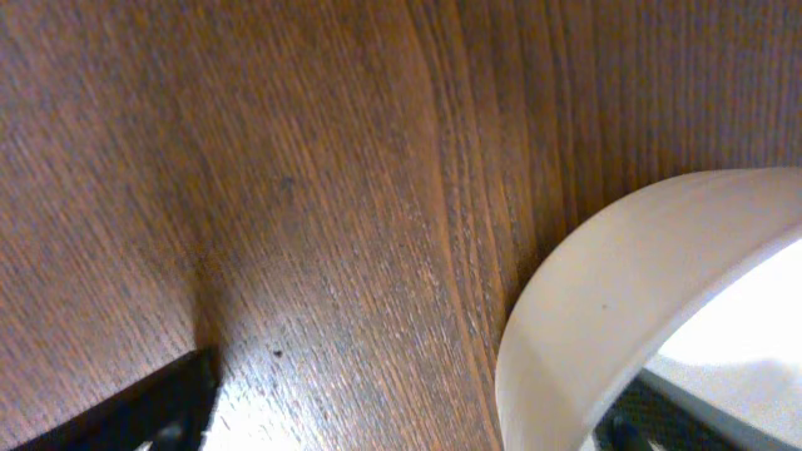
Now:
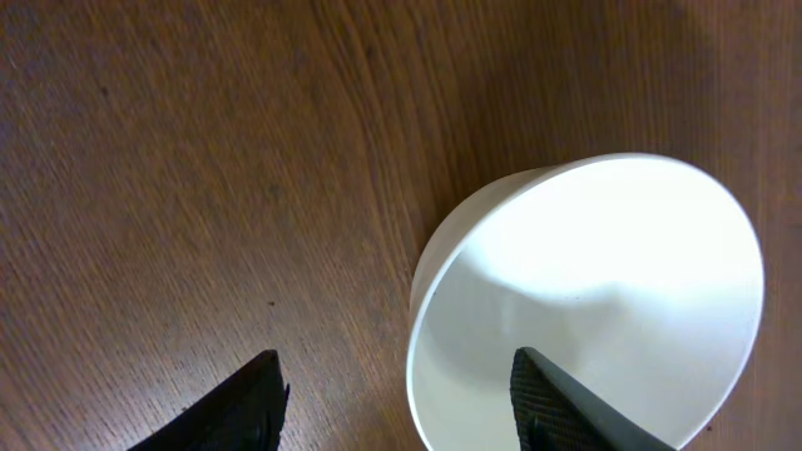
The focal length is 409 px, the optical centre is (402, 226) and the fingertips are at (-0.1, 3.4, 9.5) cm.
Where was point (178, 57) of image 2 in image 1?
out of view
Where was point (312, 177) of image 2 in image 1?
[348, 165]
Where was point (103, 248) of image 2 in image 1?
[11, 267]
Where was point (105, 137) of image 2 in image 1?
[1, 83]
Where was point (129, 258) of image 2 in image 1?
[56, 284]
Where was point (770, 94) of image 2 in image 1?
out of view
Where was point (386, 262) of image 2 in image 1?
[452, 297]
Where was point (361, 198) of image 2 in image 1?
[423, 202]
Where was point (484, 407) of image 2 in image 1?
out of view
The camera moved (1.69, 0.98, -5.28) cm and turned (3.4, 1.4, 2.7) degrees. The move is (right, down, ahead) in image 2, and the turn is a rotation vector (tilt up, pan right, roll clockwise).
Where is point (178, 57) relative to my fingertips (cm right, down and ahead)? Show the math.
In image 1: out of view, so can't triangulate
Depth ≈ 12.4 cm
Right of the camera = (x - centre x) * depth / focal length = (178 - 402) * 12.4 / 409 = -6.8 cm
Down from the camera = (y - centre y) * depth / focal length = (57 - 226) * 12.4 / 409 = -5.1 cm
From the fingertips = (right, down, depth) - fingertips = (-6.8, -5.1, 12.4) - (-0.1, 3.4, 9.5) = (-6.7, -8.5, 2.9) cm
Would the fingertips close on that exact spot? no
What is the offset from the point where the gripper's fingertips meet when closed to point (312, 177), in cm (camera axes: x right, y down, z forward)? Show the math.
In image 1: (348, 165)
Lens distortion: small
Corrected for the turn = (348, 165) rotated by (-3.4, -1.4, -2.7) degrees = (336, 192)
Parallax in x = 336 - 312 = 24 px
Pixels from centre = 336 - 402 = -66 px
Depth = (focal length * move right - pixels from centre * move ahead) / parallax = (409 * 1.69 - (-66) * (-5.28)) / 24 = (691.21 - 348.48) / 24 = 342.73 / 24 = 14.3 cm
Right of the camera = (x - centre x) * depth / focal length = (312 - 402) * 14.3 / 409 = -3.1 cm
Down from the camera = (y - centre y) * depth / focal length = (177 - 226) * 14.3 / 409 = -1.7 cm
From the fingertips = (right, down, depth) - fingertips = (-3.1, -1.7, 14.3) - (-0.1, 3.4, 9.5) = (-3.0, -5.1, 4.8) cm
Would the fingertips close on that exact spot? no
